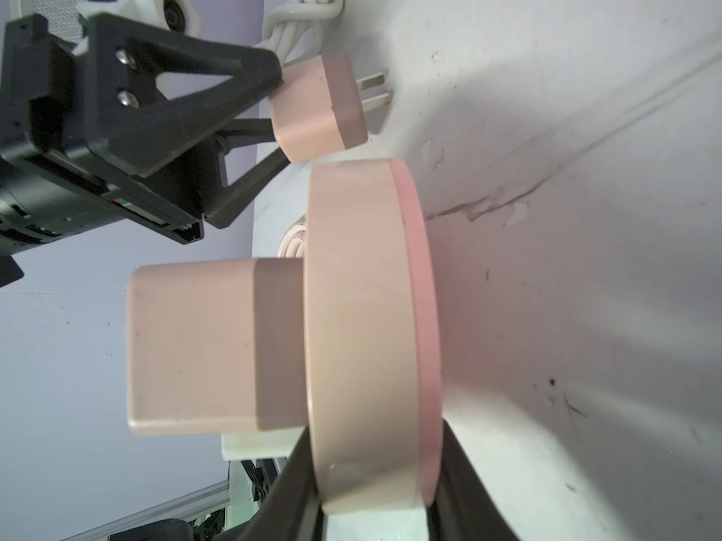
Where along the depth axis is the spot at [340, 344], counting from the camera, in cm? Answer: I'd estimate 6.7 centimeters.
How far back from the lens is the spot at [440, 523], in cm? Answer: Roughly 6.9 centimeters.
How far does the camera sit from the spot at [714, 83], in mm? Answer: Its depth is about 62 millimeters.
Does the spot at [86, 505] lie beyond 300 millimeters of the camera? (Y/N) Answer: Y
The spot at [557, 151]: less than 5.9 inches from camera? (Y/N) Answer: Y
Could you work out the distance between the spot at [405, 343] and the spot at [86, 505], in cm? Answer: My estimate is 77.9 centimeters.
